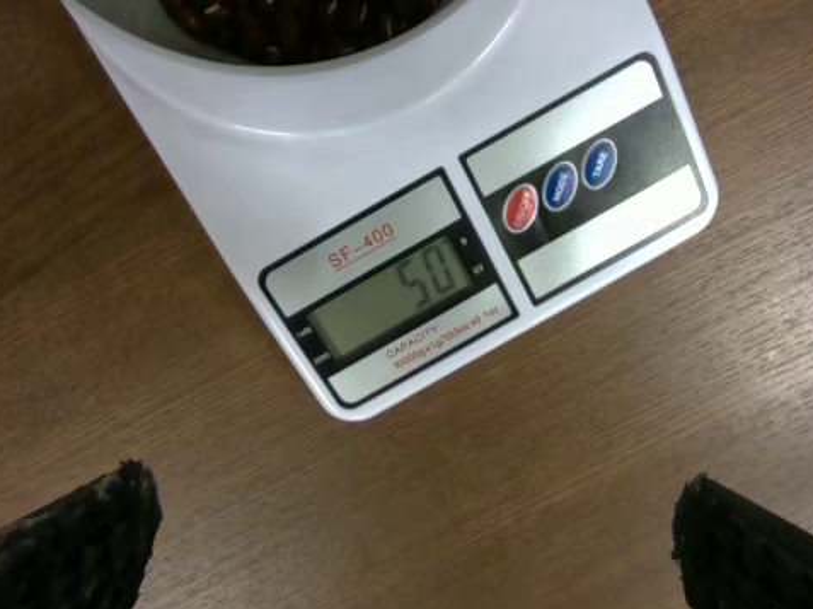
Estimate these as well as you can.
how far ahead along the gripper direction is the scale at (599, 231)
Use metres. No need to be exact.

about 0.11 m

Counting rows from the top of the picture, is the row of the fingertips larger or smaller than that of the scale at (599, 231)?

larger

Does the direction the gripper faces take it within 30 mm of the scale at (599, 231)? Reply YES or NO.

NO

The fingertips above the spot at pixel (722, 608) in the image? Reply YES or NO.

YES

